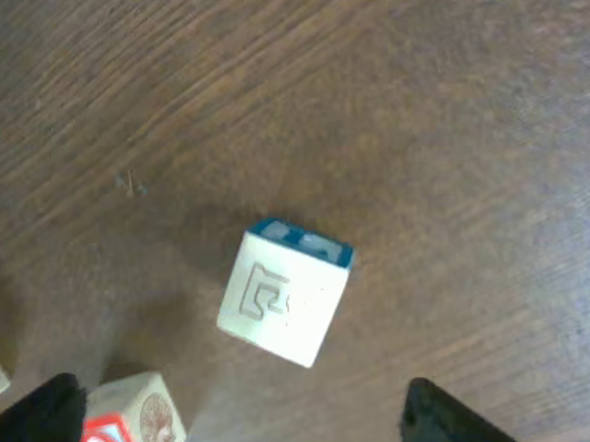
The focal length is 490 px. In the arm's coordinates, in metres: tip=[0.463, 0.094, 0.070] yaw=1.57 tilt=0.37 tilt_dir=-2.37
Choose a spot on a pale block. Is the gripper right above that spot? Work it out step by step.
Pale block: pixel (292, 266)
Where the gripper would land: (282, 321)
Gap right in the picture: about 0.002 m
Gap up in the picture: about 0.016 m
Picture right, in the arm's axes = (cos(yaw), sin(yaw)) = (cos(1.57), sin(1.57)) = (0.001, 1.000)
Picture up, in the arm's axes = (-sin(yaw), cos(yaw)) = (-1.000, 0.001)
Move = gap right * picture right + gap up * picture up = 0.002 * (0.001, 1.000) + 0.016 * (-1.000, 0.001) = (-0.016, 0.002) m
New position = tip + move = (0.463, 0.094) + (-0.016, 0.002) = (0.447, 0.096) m
Distance to move = sqrt((-0.016)^2 + 0.002^2) = 0.016 m
Lined up (within 0.02 m)? 0.016 < 0.02, so yes
